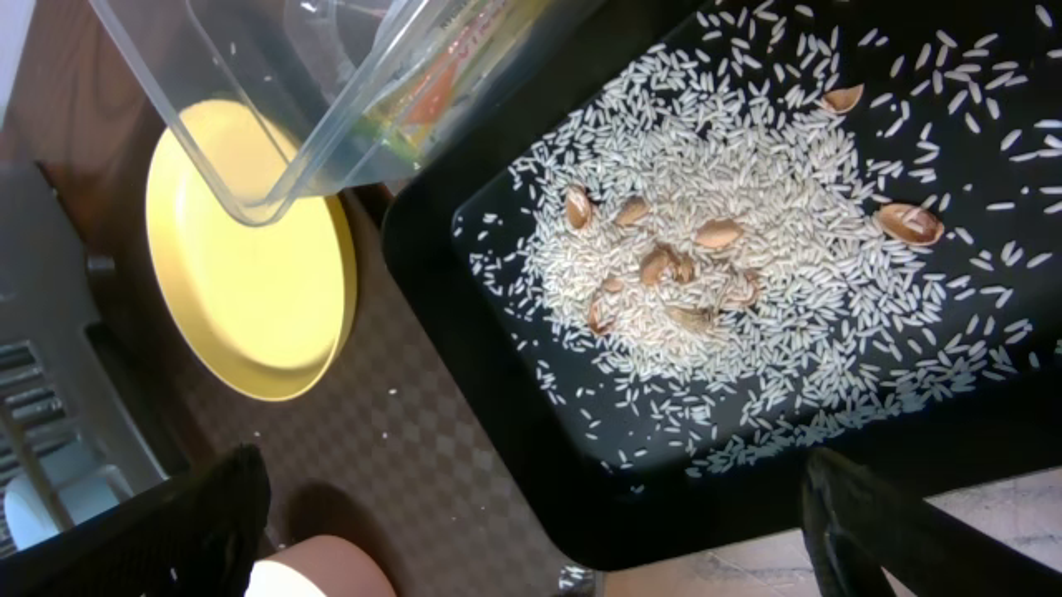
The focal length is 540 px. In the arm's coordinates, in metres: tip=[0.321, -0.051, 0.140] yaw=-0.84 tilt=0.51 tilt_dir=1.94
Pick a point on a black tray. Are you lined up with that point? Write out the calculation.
Black tray: pixel (983, 438)
Going straight down, the gripper lands at: (692, 301)
Gap right in the picture ≈ 0.097 m
Gap up in the picture ≈ -0.031 m
Picture right, in the arm's axes = (cos(yaw), sin(yaw)) = (cos(-0.84), sin(-0.84)) = (0.667, -0.745)
Picture up, in the arm's axes = (-sin(yaw), cos(yaw)) = (0.745, 0.667)
Move = gap right · picture right + gap up · picture up = 0.097 · (0.667, -0.745) + (-0.031) · (0.745, 0.667) = (0.042, -0.093) m
Target = tip + move = (0.321, -0.051) + (0.042, -0.093) = (0.363, -0.144) m
Length of the move = √(0.042² + (-0.093)²) = 0.102 m
Lined up (within 0.02 m)? 0.102 ≥ 0.02, so no
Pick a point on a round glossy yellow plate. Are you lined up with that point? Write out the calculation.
Round glossy yellow plate: pixel (259, 282)
Going straight down, the gripper lands at: (692, 301)
Gap right in the picture ≈ -0.276 m
Gap up in the picture ≈ -0.024 m (as if seen from straight overhead; perspective puts the point's pixel above the landing spot)
Picture right, in the arm's axes = (cos(yaw), sin(yaw)) = (cos(-0.84), sin(-0.84)) = (0.667, -0.745)
Picture up, in the arm's axes = (-sin(yaw), cos(yaw)) = (0.745, 0.667)
Move = gap right · picture right + gap up · picture up = -0.276 · (0.667, -0.745) + (-0.024) · (0.745, 0.667) = (-0.202, 0.190) m
Target = tip + move = (0.321, -0.051) + (-0.202, 0.190) = (0.119, 0.139) m
Length of the move = √((-0.202)² + 0.190²) = 0.277 m
Lined up (within 0.02 m)? 0.277 ≥ 0.02, so no
